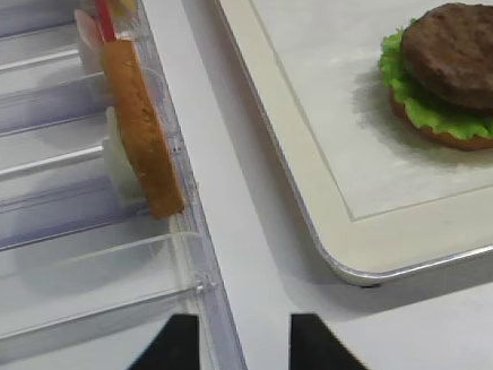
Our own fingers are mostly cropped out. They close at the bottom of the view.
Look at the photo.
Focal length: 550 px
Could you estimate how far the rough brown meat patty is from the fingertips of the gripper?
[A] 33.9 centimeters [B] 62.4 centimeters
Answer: A
